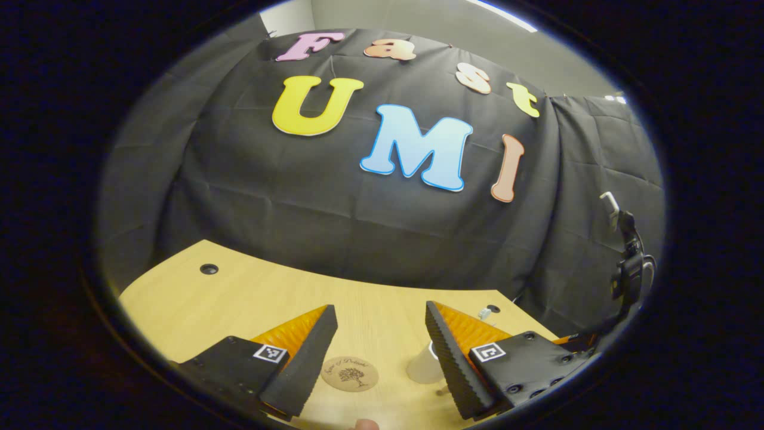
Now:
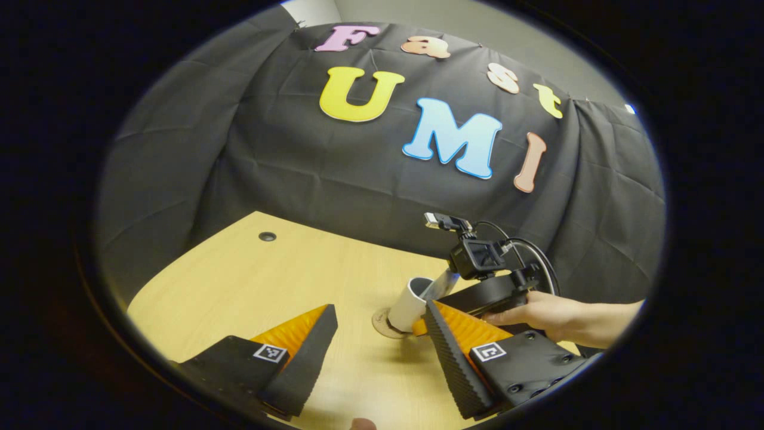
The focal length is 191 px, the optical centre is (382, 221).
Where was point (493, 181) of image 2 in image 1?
[466, 193]
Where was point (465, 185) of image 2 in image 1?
[433, 200]
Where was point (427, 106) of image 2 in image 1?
[388, 113]
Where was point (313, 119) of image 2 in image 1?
[264, 135]
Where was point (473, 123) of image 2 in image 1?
[440, 129]
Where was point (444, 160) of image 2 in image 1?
[408, 173]
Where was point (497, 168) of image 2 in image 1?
[470, 177]
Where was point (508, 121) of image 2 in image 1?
[480, 124]
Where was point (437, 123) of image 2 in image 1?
[398, 132]
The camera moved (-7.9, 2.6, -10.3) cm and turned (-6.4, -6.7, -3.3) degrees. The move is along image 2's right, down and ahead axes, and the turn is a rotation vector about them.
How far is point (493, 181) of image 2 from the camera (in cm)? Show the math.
Same point in image 1: (466, 193)
Lens distortion: too large to triangulate
Estimated depth ≈ 80.1 cm
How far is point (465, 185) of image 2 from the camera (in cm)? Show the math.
Same point in image 1: (433, 200)
Lens distortion: too large to triangulate
Estimated depth ≈ 81.7 cm
